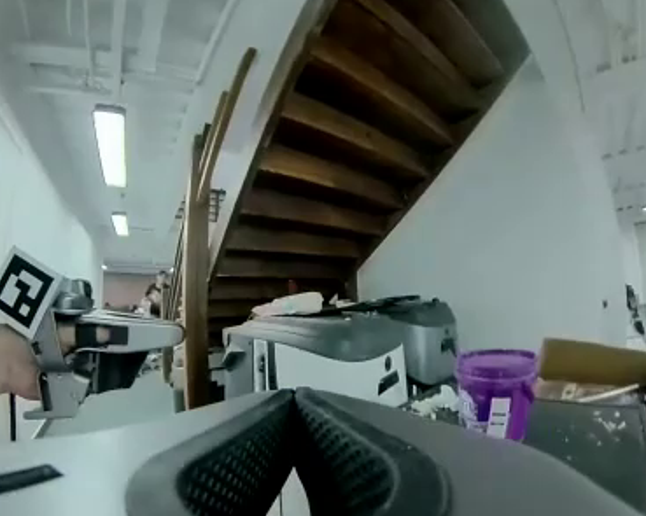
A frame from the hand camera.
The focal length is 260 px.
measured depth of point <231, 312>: 194 cm
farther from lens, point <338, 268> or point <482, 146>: Point <338, 268>
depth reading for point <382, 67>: 112 cm
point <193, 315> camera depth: 155 cm
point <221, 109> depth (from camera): 133 cm
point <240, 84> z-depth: 117 cm
